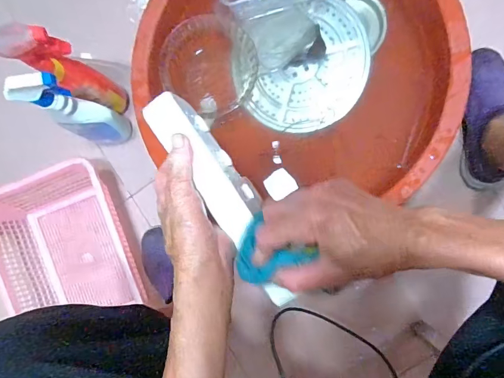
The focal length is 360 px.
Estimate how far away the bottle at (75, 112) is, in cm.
60.3
